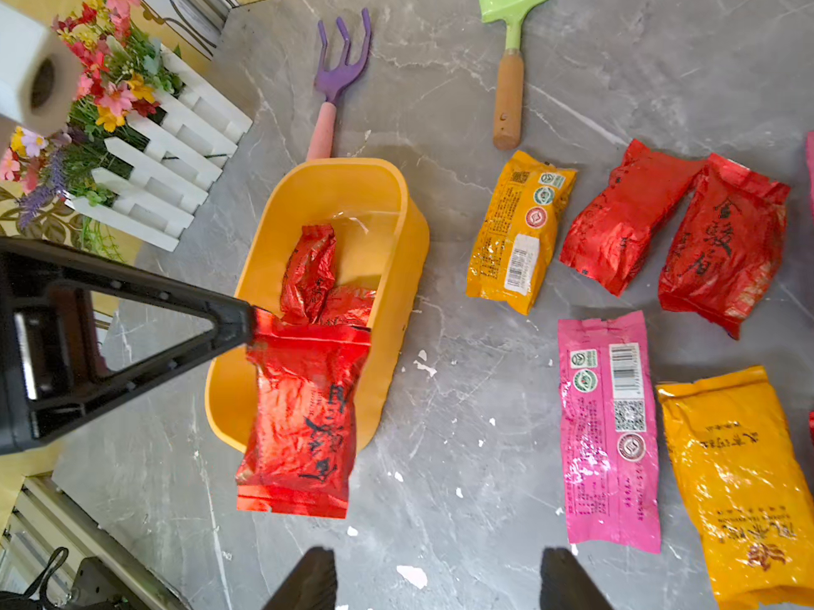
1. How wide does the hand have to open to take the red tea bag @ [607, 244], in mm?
about 43 millimetres
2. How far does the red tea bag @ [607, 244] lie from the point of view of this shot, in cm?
about 29.2 centimetres
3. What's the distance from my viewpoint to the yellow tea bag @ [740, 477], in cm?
about 21.9 centimetres
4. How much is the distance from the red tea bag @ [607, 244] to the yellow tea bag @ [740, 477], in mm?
about 151 millimetres
